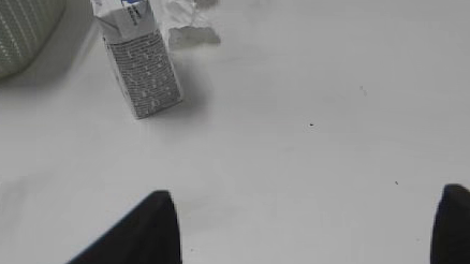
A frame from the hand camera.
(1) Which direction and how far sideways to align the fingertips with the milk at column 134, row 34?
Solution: left: 109 millimeters
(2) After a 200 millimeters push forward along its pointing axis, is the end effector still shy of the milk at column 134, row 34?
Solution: yes
